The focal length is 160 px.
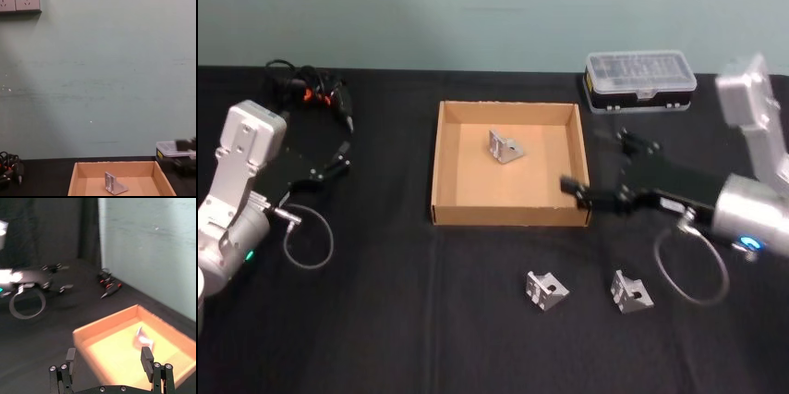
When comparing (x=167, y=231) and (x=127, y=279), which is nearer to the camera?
(x=167, y=231)

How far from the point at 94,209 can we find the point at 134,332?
88.1 centimetres

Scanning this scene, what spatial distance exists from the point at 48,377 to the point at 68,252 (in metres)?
0.816

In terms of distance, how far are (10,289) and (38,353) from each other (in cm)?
17.6

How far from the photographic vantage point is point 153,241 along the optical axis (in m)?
0.816

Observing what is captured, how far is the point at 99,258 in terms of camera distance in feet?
3.800

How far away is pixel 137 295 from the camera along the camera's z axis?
579 millimetres

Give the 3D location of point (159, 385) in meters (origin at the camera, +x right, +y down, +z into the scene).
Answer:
(0.044, 0.065, 0.115)

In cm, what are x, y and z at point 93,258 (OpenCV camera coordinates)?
(-3.0, -26.5, 113.1)

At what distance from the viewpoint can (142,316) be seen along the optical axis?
1.473 feet

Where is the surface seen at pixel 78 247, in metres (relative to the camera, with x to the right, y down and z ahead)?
(-0.125, -0.302, 1.012)

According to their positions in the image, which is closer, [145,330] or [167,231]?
[145,330]

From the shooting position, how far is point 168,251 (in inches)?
29.98

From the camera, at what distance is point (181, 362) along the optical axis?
0.340m

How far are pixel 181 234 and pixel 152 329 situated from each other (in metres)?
0.487

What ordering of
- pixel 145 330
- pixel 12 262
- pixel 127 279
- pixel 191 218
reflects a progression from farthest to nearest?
pixel 127 279, pixel 12 262, pixel 191 218, pixel 145 330

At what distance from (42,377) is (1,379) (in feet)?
0.255

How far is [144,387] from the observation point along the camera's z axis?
294 millimetres

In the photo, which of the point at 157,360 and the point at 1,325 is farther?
the point at 1,325

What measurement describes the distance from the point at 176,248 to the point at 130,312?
0.461 meters

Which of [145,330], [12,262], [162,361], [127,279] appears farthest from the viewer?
[127,279]

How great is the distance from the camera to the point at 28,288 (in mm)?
421

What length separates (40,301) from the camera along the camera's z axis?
535mm
